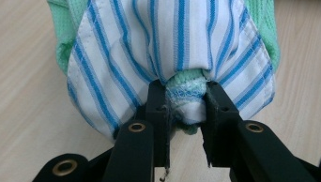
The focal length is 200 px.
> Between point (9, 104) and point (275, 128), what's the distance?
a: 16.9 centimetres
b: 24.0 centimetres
b
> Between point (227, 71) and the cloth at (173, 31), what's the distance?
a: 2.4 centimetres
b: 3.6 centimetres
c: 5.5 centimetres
b
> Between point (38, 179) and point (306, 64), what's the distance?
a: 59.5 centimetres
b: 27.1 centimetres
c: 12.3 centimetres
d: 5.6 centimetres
b
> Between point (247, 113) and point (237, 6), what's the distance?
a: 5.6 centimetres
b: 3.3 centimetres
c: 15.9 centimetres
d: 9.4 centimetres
a
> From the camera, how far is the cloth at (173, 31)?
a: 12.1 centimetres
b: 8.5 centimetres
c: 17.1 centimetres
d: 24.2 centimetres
b
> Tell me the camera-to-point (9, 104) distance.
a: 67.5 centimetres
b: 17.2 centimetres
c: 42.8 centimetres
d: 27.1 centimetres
b
